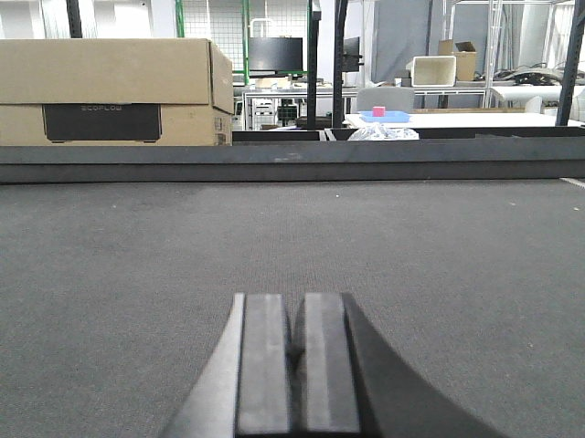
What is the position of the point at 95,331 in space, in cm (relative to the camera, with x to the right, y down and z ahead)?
(-17.7, 11.5, 41.0)

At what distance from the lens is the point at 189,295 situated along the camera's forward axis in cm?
47.5

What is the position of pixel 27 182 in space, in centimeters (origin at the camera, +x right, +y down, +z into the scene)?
(-56.1, -4.8, 96.7)

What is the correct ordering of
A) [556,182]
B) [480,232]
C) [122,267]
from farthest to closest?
1. [556,182]
2. [480,232]
3. [122,267]

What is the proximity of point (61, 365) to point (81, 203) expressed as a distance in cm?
52.0

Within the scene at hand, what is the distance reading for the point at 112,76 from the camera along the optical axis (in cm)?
93.1

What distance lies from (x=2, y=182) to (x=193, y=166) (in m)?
0.409

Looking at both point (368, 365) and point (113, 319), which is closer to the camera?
point (368, 365)

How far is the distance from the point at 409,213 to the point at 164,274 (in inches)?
15.96

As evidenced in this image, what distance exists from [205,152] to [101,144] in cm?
22.4

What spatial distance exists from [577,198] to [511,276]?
398mm

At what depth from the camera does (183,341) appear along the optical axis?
0.390 m

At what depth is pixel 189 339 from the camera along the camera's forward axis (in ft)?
1.285

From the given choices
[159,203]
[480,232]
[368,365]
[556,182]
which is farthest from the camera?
[556,182]

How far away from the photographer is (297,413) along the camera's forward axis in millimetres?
77

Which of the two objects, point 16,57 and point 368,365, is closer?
point 368,365

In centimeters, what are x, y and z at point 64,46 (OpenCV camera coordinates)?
(-46.0, -32.0, 92.0)

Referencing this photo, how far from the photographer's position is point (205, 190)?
0.895 meters

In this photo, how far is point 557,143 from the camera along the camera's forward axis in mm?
934

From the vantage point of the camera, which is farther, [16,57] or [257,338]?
[16,57]

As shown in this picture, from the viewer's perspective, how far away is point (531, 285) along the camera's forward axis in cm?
49.9

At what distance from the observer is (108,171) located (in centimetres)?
96.3

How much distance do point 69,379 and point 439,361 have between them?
0.290 m
